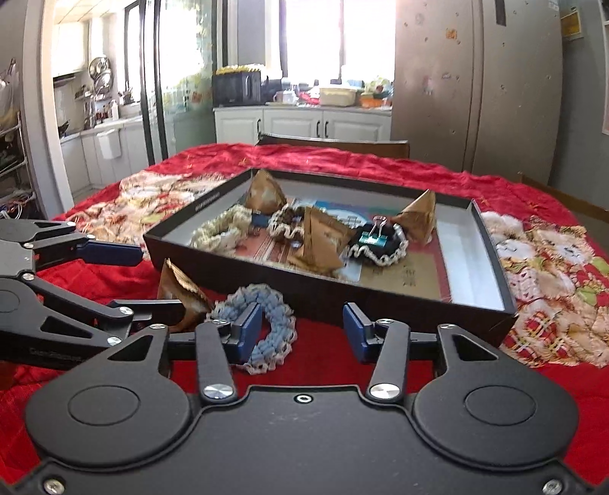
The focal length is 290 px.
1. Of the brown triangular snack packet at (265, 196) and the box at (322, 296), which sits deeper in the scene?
The brown triangular snack packet.
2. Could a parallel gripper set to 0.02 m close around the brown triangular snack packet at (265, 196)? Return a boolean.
False
